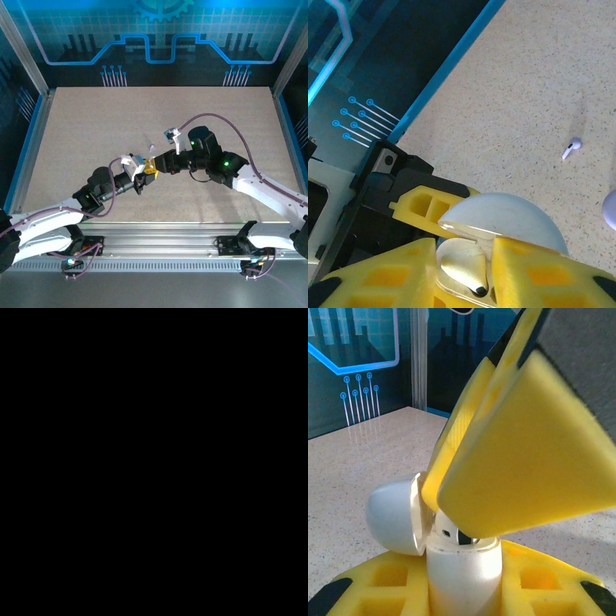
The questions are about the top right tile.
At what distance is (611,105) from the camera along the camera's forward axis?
331 mm

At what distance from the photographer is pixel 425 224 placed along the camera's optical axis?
0.114m

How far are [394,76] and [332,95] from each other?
158mm

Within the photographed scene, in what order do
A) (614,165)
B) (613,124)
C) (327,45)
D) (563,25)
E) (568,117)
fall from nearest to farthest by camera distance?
(614,165)
(613,124)
(568,117)
(563,25)
(327,45)

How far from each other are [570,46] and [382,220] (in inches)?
16.30

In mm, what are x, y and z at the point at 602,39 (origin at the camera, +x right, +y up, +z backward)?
(212, 173, -382)

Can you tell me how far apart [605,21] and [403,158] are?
40.5cm

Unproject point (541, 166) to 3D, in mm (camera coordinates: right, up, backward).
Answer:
(113, -18, -360)

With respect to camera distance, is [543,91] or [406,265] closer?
[406,265]

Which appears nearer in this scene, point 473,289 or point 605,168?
point 473,289

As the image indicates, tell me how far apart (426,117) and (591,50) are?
369 millimetres

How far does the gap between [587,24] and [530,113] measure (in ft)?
0.575

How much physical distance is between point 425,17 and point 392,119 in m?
0.273

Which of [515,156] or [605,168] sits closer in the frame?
[605,168]

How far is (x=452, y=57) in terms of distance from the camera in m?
0.668

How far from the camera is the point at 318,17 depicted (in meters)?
0.518

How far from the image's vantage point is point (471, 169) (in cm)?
44.6

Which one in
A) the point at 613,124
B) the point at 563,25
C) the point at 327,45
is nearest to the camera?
the point at 613,124

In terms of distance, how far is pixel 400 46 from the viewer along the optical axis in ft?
2.039

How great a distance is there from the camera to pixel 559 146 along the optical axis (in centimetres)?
35.4

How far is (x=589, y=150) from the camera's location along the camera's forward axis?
12.81 inches

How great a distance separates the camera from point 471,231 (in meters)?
0.088

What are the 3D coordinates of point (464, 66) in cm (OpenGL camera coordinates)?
(0.6, 20.6, -59.5)
